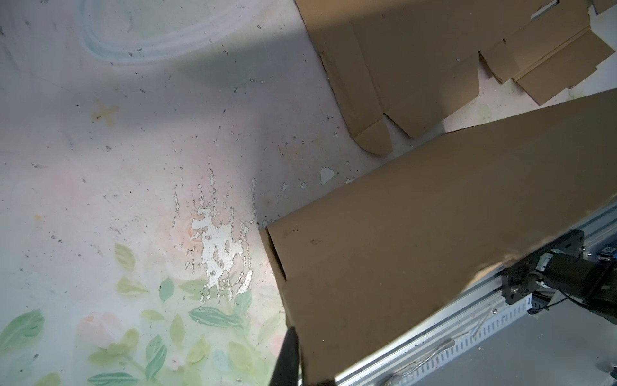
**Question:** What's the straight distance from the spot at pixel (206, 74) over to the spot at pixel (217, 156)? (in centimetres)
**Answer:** 7.6 cm.

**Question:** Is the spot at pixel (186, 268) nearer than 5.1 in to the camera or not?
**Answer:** No.

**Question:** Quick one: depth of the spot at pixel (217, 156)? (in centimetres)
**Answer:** 23.9 cm.

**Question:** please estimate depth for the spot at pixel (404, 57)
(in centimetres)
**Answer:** 26.8 cm.

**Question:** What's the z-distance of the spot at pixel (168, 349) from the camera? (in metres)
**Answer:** 0.267 m.

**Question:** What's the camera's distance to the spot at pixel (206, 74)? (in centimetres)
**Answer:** 22.1 cm.

